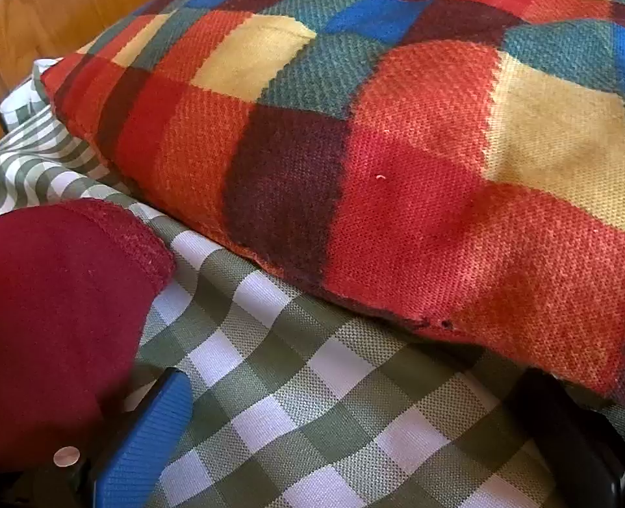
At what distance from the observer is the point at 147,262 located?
0.362 feet

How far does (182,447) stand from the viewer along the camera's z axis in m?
0.098

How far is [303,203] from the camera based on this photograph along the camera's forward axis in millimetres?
101

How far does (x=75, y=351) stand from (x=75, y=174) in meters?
0.111

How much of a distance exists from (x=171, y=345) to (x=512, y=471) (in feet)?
0.345

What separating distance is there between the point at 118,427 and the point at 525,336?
0.093 m

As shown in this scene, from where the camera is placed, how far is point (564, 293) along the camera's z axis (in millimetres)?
68

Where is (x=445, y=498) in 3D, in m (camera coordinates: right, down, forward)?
(0.029, 0.056, 0.076)

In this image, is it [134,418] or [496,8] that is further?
[496,8]

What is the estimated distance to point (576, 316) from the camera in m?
0.066

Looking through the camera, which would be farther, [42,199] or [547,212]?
[42,199]

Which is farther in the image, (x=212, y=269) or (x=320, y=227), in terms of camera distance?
(x=212, y=269)

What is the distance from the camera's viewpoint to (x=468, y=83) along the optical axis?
3.62 inches

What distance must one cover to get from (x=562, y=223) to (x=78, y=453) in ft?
0.376

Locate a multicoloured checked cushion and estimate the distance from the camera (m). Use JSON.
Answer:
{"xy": [455, 139], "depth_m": 0.086}

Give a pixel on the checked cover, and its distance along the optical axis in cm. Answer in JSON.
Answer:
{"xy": [331, 484], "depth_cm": 8.6}

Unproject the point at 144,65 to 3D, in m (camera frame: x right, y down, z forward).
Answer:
(-0.080, -0.086, 0.161)

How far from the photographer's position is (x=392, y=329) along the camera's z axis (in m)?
0.100

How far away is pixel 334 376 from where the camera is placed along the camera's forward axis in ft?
0.335
